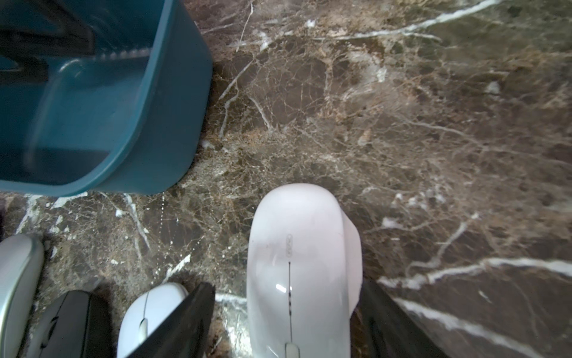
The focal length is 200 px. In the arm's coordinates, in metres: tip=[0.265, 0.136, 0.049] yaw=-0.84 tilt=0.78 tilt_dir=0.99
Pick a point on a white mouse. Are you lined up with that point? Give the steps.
White mouse: at (303, 248)
Where the gripper would land if lowered straight down: (288, 290)
Gap right in the image ≈ 0.008 m
Gap up in the image ≈ 0.020 m
Image right, in the arm's axes = (cos(yaw), sin(yaw)) = (cos(-0.84), sin(-0.84)) = (0.667, -0.745)
Image up, in the arm's axes = (-sin(yaw), cos(yaw)) = (0.745, 0.667)
Move = gap right × image right + gap up × image up = 0.008 × (0.667, -0.745) + 0.020 × (0.745, 0.667) = (0.020, 0.007) m
Goal = tip + move = (0.265, 0.136) + (0.020, 0.007) = (0.285, 0.143) m
Length of the move = √(0.020² + 0.007²) = 0.021 m
Lined up (within 0.02 m)? 0.021 ≥ 0.02, so no
